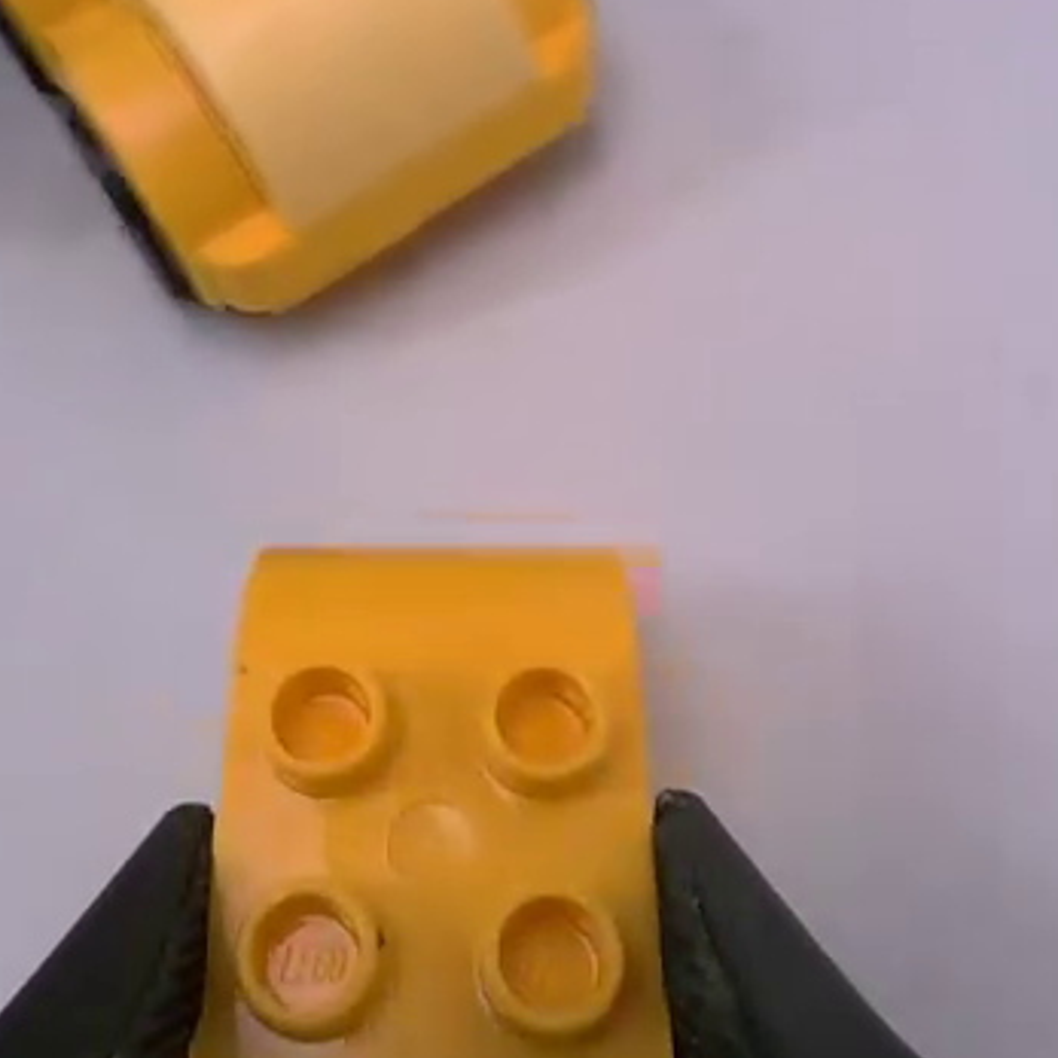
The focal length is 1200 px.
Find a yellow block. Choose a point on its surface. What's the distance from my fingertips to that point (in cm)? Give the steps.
Where the fingertips would meet: at (429, 873), depth ≈ 9.5 cm
Yellow block: at (434, 961), depth ≈ 8.2 cm
Forward = object depth − fingertip depth = 8.2 − 9.5 = -1.3 cm
Right of the fingertips ≈ 0.0 cm
Down from the fingertips ≈ 0.1 cm
Total distance = √(forward² + right² + down²) = √((-1.3)² + 0.0² + 0.1²) = 1.3 cm
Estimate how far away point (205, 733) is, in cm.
12.6
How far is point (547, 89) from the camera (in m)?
0.133
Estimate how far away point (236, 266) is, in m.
0.131
